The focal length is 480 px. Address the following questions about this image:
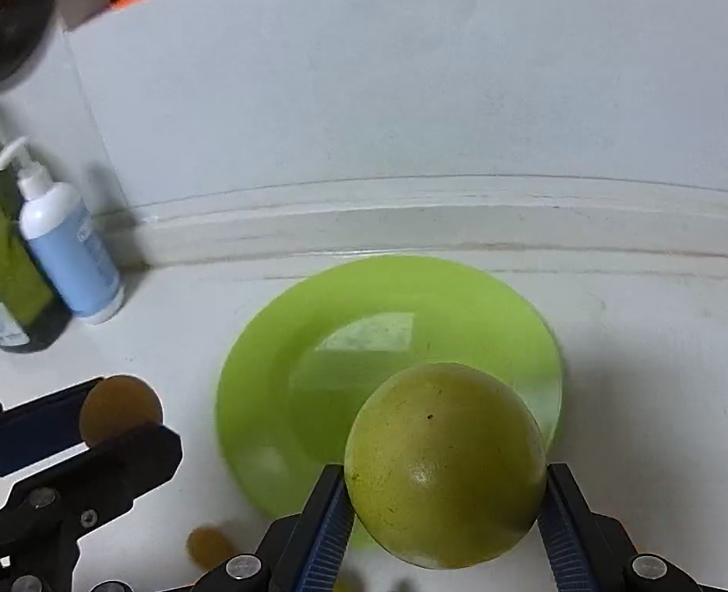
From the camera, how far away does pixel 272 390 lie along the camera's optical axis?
31.0 centimetres

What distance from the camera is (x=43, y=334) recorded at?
0.394m

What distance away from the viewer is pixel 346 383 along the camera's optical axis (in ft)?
1.021

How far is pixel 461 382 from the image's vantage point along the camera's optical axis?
0.321ft

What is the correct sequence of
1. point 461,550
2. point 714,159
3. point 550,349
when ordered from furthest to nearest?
point 714,159
point 550,349
point 461,550

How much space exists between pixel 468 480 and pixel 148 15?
380mm

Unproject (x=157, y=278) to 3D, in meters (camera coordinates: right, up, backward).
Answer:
(-0.203, 0.021, -0.442)

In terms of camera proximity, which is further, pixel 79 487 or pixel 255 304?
pixel 255 304

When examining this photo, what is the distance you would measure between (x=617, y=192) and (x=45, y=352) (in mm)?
543

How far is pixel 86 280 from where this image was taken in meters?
0.378

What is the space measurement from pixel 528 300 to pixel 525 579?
207 mm

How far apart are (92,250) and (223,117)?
16.0cm

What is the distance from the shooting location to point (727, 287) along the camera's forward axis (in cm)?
32.6

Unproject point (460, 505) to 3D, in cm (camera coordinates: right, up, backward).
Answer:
(1.8, -4.1, -8.5)

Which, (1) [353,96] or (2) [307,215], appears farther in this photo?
(2) [307,215]

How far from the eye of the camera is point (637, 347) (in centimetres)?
30.0

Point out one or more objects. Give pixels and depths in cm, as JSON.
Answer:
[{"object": "green plate", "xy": [314, 371], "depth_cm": 32.2}, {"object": "large green round fruit", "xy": [447, 465], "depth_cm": 8.7}, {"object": "brown fruit", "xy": [121, 407], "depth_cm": 13.2}]

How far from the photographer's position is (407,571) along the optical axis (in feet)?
0.726
